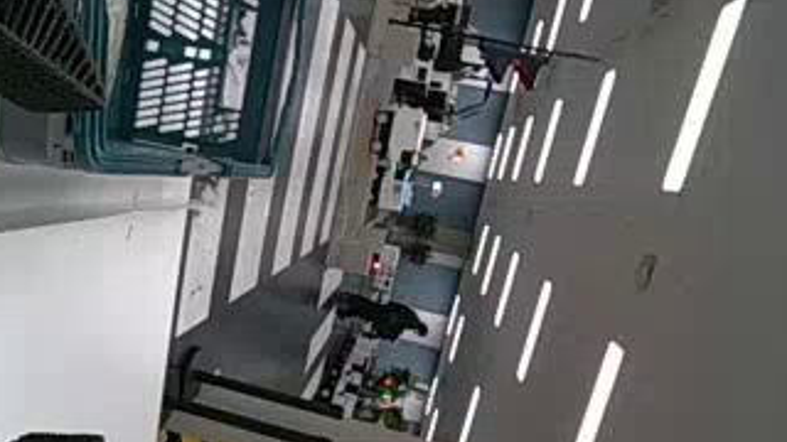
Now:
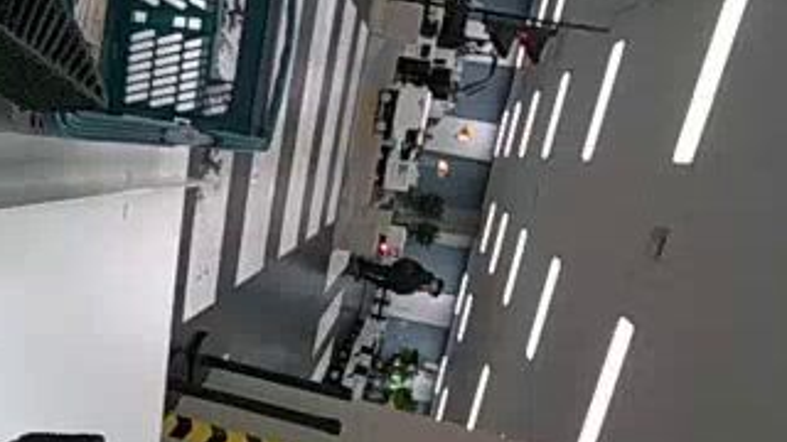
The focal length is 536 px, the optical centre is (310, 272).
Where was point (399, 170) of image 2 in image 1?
[394, 190]
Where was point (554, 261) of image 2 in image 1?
[546, 284]
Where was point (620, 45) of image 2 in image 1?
[611, 74]
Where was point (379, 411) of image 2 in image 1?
[370, 430]
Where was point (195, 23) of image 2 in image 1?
[205, 53]
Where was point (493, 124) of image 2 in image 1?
[486, 146]
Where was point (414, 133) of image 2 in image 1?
[409, 154]
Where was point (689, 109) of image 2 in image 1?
[678, 138]
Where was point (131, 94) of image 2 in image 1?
[141, 119]
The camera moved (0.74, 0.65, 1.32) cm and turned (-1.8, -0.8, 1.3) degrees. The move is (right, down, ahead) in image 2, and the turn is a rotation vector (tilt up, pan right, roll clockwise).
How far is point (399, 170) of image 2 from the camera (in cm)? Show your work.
Match in image 1: (394, 190)
Lens distortion: small
Corrected for the turn = (394, 190) rotated by (1.8, 0.8, -1.3) degrees = (400, 170)
Parallax in x = 400 − 399 = 1 px, too small to triangulate
Depth ≈ 914.8 cm
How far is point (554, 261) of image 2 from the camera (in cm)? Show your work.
Match in image 1: (546, 284)
Lens distortion: small
Corrected for the turn = (546, 284) rotated by (1.8, 0.8, -1.3) degrees = (555, 262)
Parallax in x = 555 − 554 = 1 px, too small to triangulate
Depth ≈ 639.2 cm
